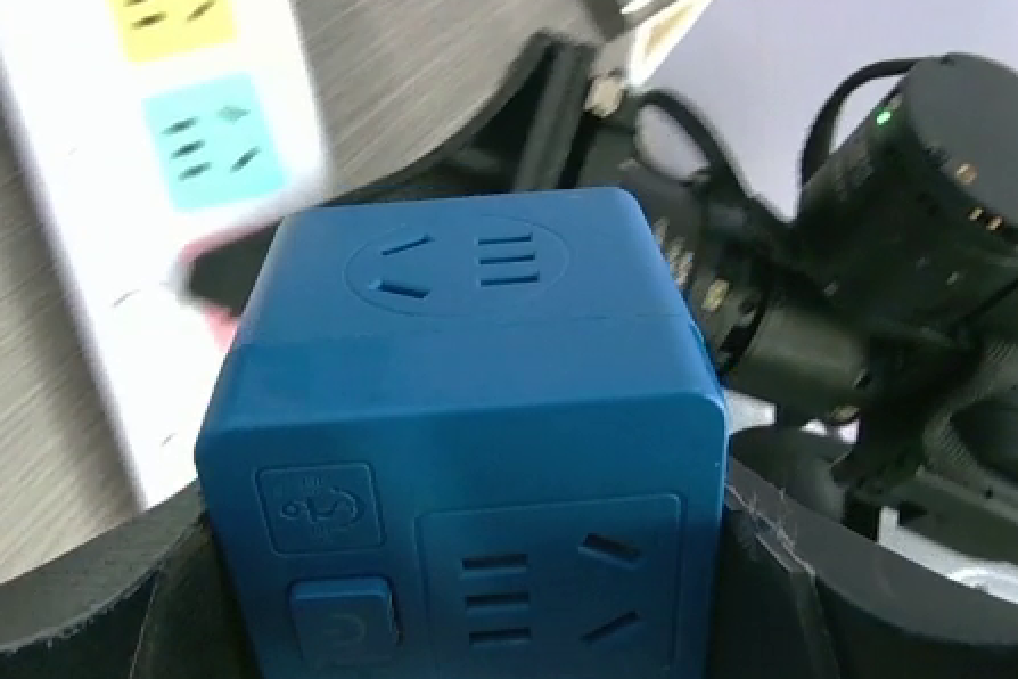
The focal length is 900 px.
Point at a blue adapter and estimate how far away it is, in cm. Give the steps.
Pixel: (463, 447)
Edge pixels: (203, 493), (725, 451)
Size in pixels = √((725 − 203)² + (493 − 451)²) = 524 px
True size ≈ 5.7 cm
Distance from the camera = focal length × true size / size in pixels = 900 × 5.7 / 524 = 9.8 cm
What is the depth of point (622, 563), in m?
0.103
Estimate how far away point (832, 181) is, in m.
0.230
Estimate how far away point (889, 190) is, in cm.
21.2
